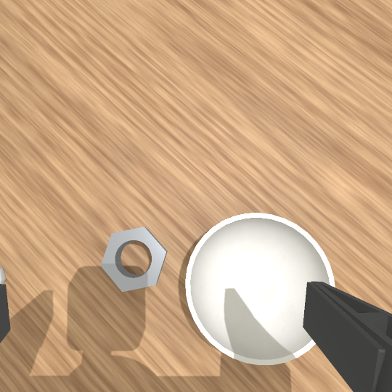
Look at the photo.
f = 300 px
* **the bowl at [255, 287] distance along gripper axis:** 91 mm
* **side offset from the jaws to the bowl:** right 67 mm
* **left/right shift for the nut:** left 26 mm
